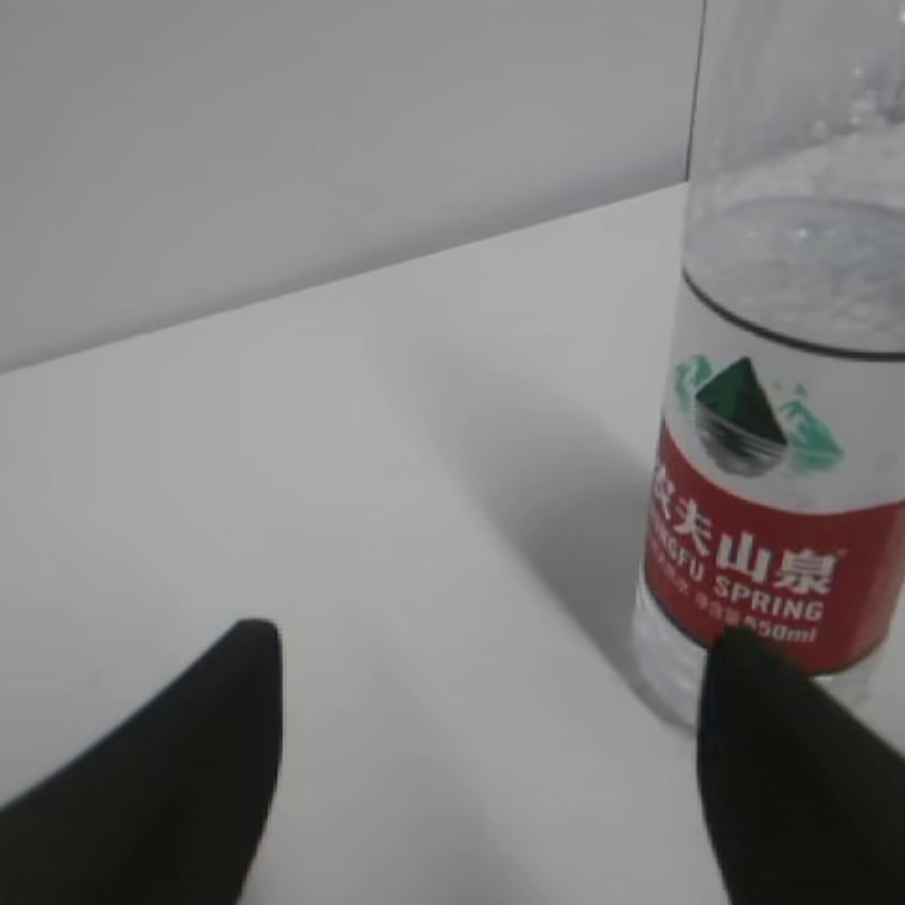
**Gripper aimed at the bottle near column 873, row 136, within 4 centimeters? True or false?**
false

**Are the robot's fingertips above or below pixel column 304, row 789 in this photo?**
above

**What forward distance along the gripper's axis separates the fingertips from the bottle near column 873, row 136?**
69 millimeters

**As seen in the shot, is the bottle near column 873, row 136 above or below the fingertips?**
above

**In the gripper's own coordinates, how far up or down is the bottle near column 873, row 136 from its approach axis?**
61 millimeters up

